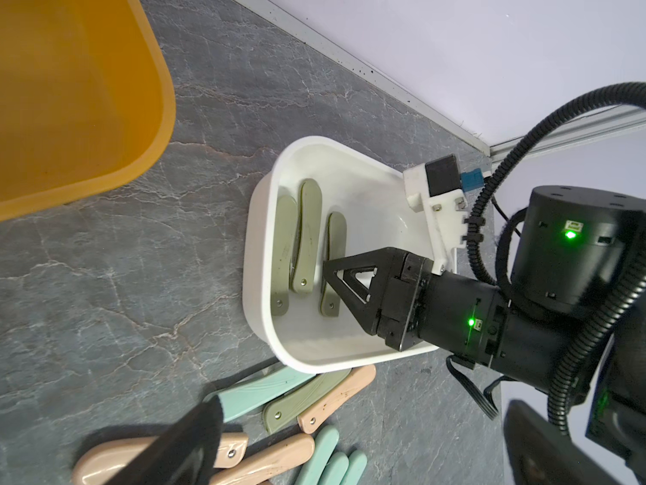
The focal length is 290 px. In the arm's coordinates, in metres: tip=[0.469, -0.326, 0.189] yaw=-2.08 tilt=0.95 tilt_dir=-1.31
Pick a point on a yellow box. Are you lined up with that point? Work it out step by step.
Yellow box: at (50, 112)
Where the gripper would land if lowered vertically: (194, 351)
Error right in the image ≈ -0.087 m
Error up in the image ≈ 0.135 m
Image right, in the arm's axes = (cos(yaw), sin(yaw)) = (cos(-2.08), sin(-2.08)) = (-0.487, -0.873)
Image up, in the arm's axes = (-sin(yaw), cos(yaw)) = (0.873, -0.487)
Move = error right · image right + error up · image up = -0.087 · (-0.487, -0.873) + 0.135 · (0.873, -0.487) = (0.160, 0.010) m
Target = tip + move = (0.469, -0.326) + (0.160, 0.010) = (0.629, -0.316) m
Distance to move = √(0.160² + 0.010²) = 0.160 m
Lined up (within 0.02 m)? 0.160 ≥ 0.02, so no
